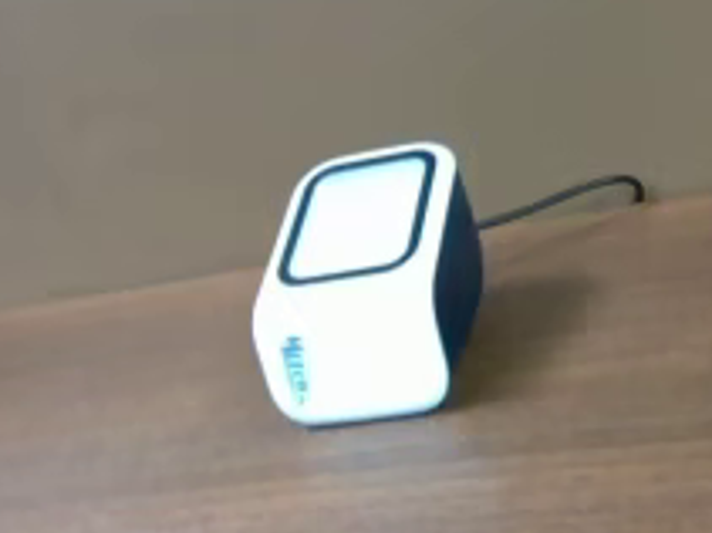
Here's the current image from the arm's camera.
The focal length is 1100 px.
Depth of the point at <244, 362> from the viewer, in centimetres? It's 61.5 centimetres away.
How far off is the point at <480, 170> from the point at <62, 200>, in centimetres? About 28.2 centimetres apart.
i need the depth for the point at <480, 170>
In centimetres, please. It's roughly 64.8 centimetres from the lens.
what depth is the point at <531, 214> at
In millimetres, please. The depth is 658 millimetres.
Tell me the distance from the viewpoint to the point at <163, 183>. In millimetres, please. It's 726 millimetres away.
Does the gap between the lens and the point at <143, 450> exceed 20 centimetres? Yes.
